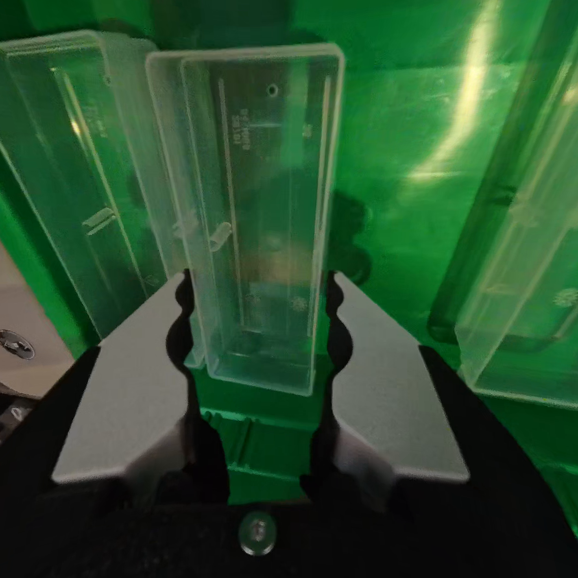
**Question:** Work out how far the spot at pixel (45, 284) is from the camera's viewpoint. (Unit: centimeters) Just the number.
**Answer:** 14.1

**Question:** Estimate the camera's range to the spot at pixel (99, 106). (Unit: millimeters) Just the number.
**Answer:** 141

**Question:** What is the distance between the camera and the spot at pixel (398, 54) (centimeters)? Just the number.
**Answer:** 11.9

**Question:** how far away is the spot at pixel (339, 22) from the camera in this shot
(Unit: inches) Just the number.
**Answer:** 4.6

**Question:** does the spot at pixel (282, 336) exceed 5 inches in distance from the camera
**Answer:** yes

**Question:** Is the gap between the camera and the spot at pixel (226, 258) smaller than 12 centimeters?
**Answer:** no

